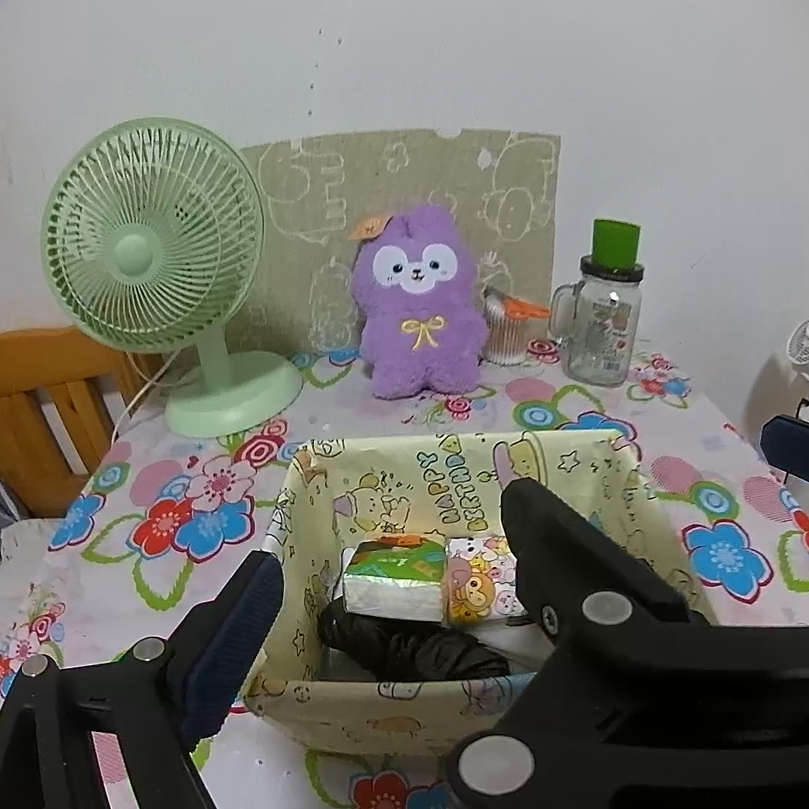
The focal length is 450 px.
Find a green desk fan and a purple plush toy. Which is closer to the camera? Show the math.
Green desk fan: at (152, 230), depth ≈ 26.9 cm
Purple plush toy: at (425, 332), depth ≈ 45.2 cm
Depths: 26.9 < 45.2
Answer: green desk fan
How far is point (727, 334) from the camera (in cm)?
63.7
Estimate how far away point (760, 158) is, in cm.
46.2
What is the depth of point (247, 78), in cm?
36.9
